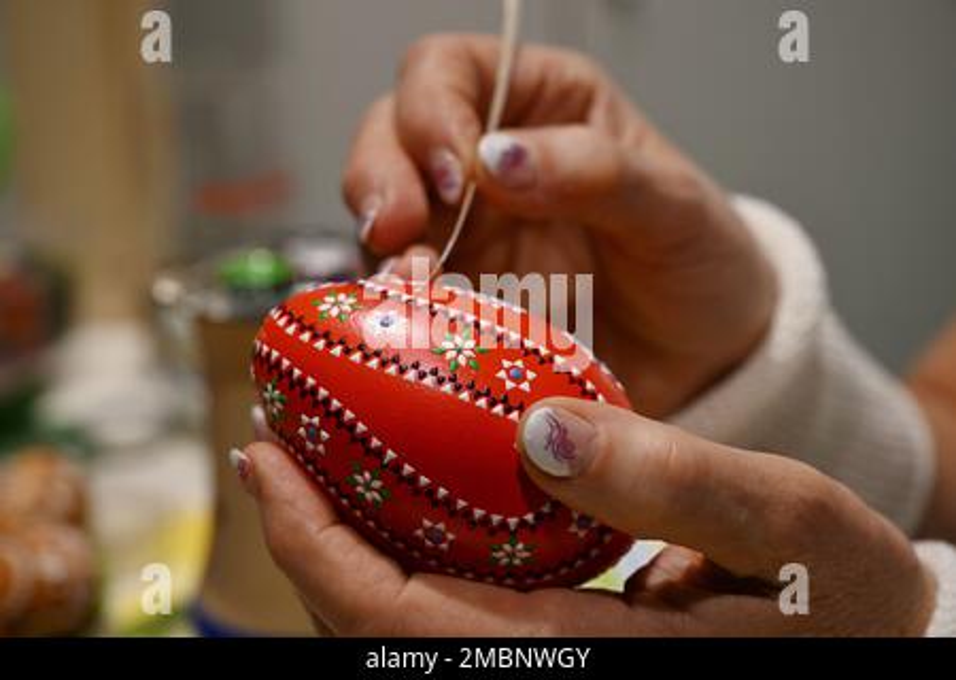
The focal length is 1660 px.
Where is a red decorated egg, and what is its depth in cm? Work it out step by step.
Pixel: (432, 423)
Edge pixels: (283, 304), (606, 568)
Size in pixels = √((606 − 283)² + (568 − 304)²) = 417 px
True size ≈ 7.6 cm
Distance = focal length × true size ÷ size in pixels = 1660 × 7.6 ÷ 417 = 30.3 cm
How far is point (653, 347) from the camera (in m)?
0.427
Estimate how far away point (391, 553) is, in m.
0.312
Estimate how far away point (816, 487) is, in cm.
29.6
